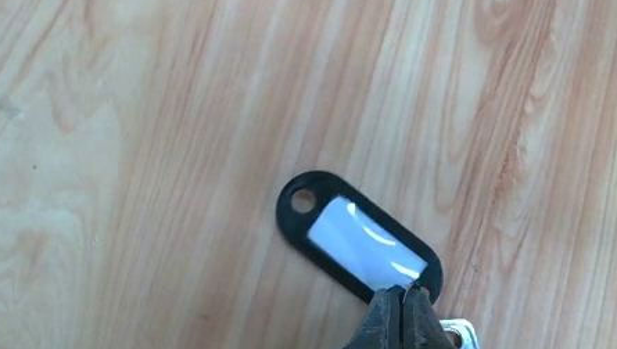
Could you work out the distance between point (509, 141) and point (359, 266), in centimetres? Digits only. 5.8
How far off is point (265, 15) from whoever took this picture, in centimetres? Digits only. 17.9
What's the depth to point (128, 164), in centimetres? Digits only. 16.4
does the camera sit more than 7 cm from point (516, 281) Yes
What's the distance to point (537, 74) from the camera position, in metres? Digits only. 0.176
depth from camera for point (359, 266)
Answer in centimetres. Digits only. 15.4
